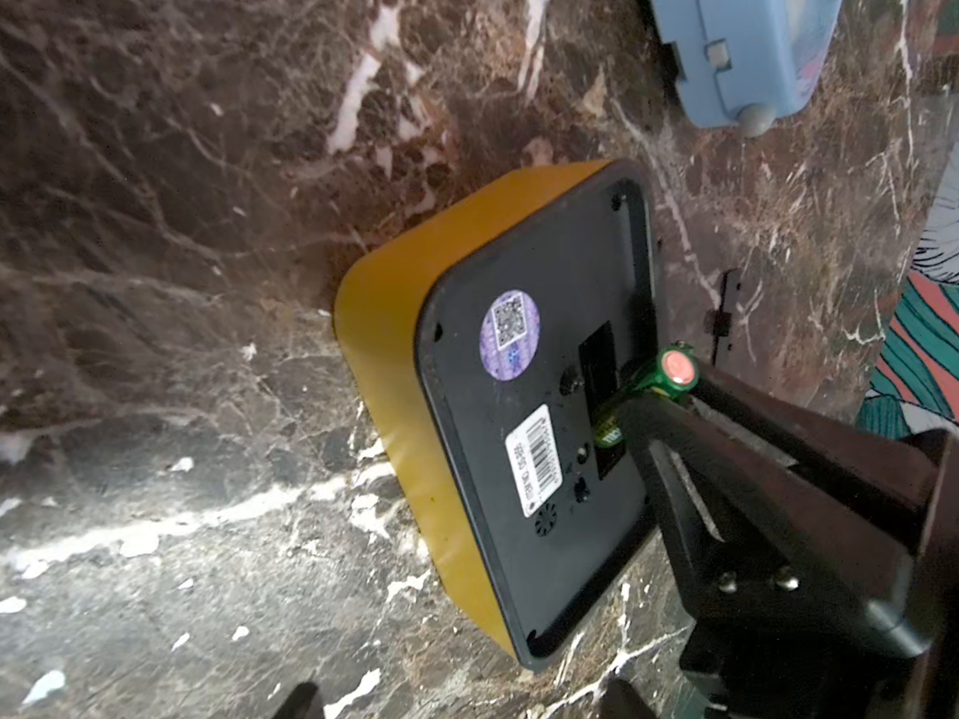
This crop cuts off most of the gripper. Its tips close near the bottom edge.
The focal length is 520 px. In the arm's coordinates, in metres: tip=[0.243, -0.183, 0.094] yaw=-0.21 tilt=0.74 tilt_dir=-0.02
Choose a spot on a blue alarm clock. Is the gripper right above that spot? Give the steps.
Blue alarm clock: at (747, 18)
Where the gripper would land: (273, 525)
Gap right in the image ≈ 0.154 m
Gap up in the image ≈ 0.135 m
Image right, in the arm's axes = (cos(yaw), sin(yaw)) = (cos(-0.21), sin(-0.21)) = (0.978, -0.208)
Image up, in the arm's axes = (-sin(yaw), cos(yaw)) = (0.208, 0.978)
Move = gap right × image right + gap up × image up = 0.154 × (0.978, -0.208) + 0.135 × (0.208, 0.978) = (0.179, 0.100) m
Goal = tip + move = (0.243, -0.183) + (0.179, 0.100) = (0.422, -0.083) m
Length of the move = √(0.179² + 0.100²) = 0.205 m
Lined up (within 0.02 m)? 0.205 ≥ 0.02, so no
